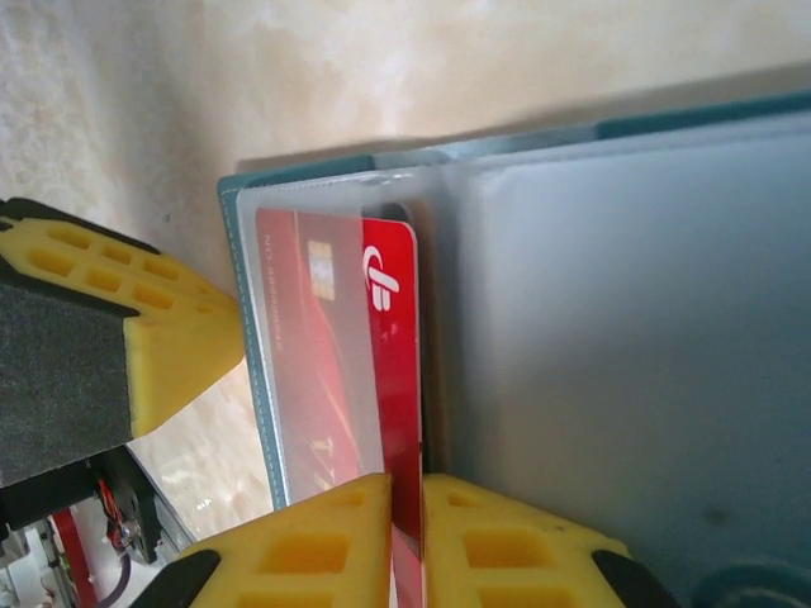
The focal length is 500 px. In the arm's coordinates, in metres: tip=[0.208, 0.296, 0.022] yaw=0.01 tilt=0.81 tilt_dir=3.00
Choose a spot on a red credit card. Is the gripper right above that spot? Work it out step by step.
Red credit card: at (338, 275)
Spot straight below the gripper: (444, 473)
Offset right in the picture ~ -0.023 m
Offset up in the picture ~ 0.038 m
Picture right, in the arm's axes = (cos(yaw), sin(yaw)) = (cos(0.01), sin(0.01)) = (1.000, 0.010)
Picture up, in the arm's axes = (-sin(yaw), cos(yaw)) = (-0.010, 1.000)
Move = offset right * picture right + offset up * picture up = -0.023 * (1.000, 0.010) + 0.038 * (-0.010, 1.000) = (-0.023, 0.038) m
Target = tip + move = (0.208, 0.296) + (-0.023, 0.038) = (0.185, 0.334) m
Distance to move = sqrt((-0.023)**2 + 0.038**2) = 0.044 m
Lined up (within 0.02 m)? 0.044 >= 0.02, so no
